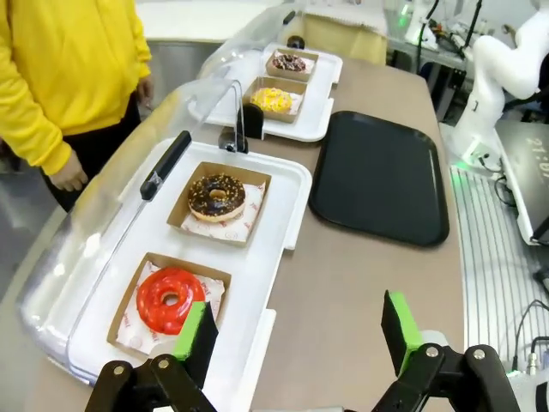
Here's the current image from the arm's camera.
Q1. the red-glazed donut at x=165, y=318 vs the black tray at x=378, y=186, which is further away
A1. The black tray.

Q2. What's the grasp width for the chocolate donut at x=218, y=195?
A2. Approximately 9.2 centimeters.

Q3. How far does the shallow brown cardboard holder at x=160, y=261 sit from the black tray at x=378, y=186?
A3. Approximately 41.4 centimeters.

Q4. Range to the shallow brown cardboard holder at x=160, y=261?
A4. Approximately 42.0 centimeters.

